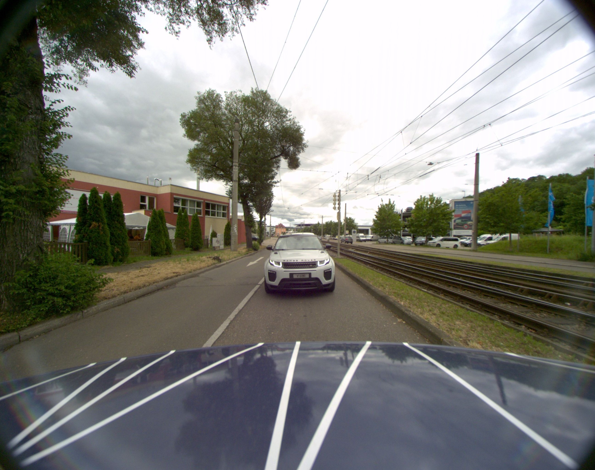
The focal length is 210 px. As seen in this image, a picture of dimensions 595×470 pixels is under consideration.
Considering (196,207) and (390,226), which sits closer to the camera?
(196,207)

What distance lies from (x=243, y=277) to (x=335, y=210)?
26.1 feet

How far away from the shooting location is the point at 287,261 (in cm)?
536

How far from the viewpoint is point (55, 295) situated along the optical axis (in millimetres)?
3740

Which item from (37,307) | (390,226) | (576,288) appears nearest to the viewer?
(37,307)

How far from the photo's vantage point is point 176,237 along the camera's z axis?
648 inches

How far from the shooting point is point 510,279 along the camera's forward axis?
8.09 m

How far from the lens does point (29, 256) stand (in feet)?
12.2

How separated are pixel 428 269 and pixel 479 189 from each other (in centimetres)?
1988

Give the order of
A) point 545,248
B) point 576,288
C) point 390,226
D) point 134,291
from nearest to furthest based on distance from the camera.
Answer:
1. point 134,291
2. point 576,288
3. point 545,248
4. point 390,226

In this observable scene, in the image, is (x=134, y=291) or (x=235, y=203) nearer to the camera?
(x=134, y=291)

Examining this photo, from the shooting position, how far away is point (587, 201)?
18.0 m

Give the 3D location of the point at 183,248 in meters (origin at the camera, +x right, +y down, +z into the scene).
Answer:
(-9.12, 0.89, 16.63)

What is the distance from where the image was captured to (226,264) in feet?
40.0

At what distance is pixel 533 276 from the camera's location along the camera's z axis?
30.5 ft

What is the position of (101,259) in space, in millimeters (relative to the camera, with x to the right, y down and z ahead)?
(-8801, 1004, 9309)

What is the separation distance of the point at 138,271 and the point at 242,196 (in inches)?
481

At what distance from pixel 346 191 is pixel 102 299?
18.7m

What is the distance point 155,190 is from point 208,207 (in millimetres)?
8249

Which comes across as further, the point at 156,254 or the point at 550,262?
the point at 550,262

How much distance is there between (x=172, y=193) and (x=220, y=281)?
20.0 meters

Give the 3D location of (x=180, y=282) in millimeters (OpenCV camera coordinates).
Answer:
(-4305, 1651, 7635)

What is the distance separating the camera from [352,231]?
209ft
